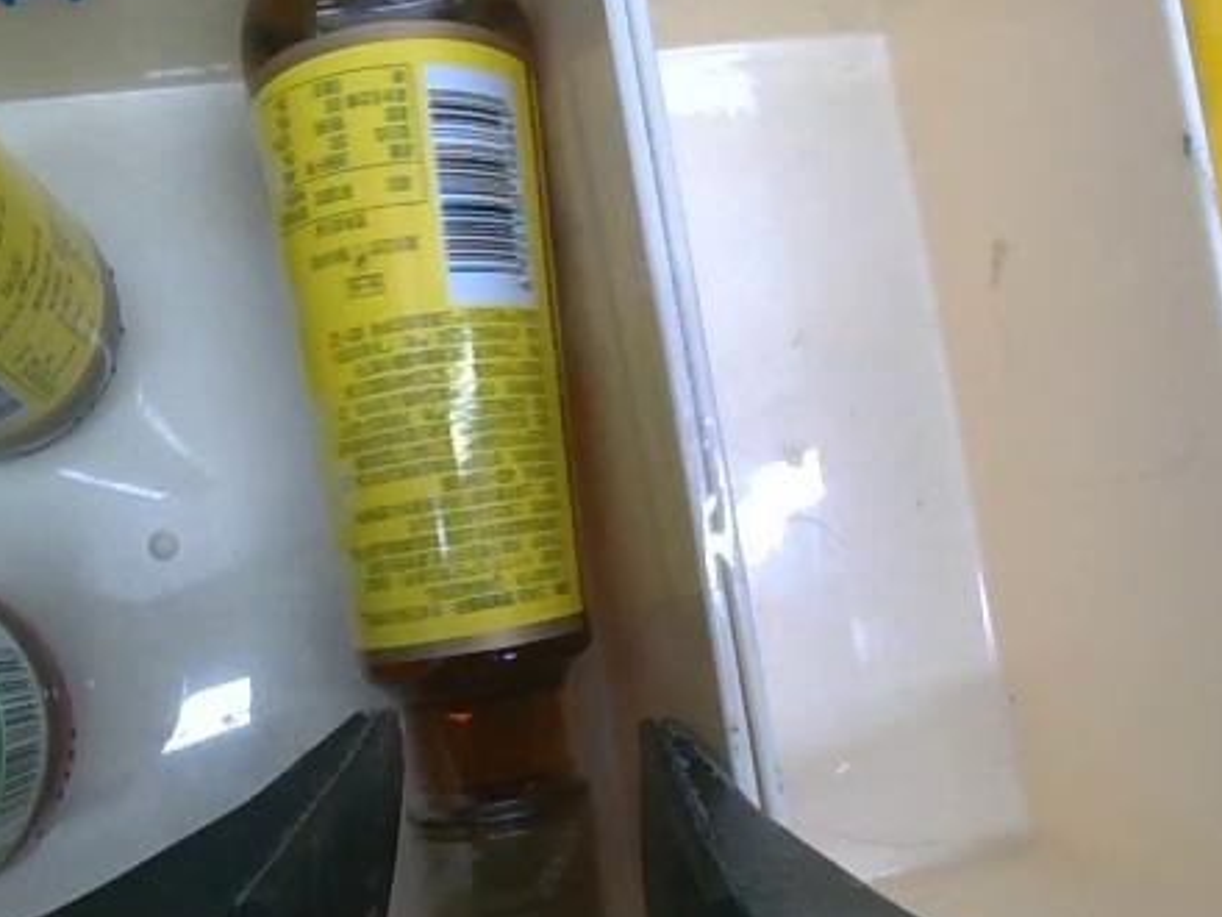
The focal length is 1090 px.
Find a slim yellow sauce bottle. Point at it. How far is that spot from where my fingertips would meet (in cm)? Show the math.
Where the fingertips would meet: at (518, 738), depth ≈ 14.8 cm
Slim yellow sauce bottle: at (384, 43), depth ≈ 14.7 cm
Forward = object depth - fingertip depth = 14.7 - 14.8 = -0.1 cm
Right of the fingertips ≈ -1.8 cm
Down from the fingertips ≈ -9.5 cm
Distance = √(forward² + right² + down²) = √((-0.1)² + (-1.8)² + (-9.5)²) = 9.7 cm
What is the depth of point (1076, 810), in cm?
19.6
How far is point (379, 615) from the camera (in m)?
0.152
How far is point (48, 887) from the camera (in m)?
0.176
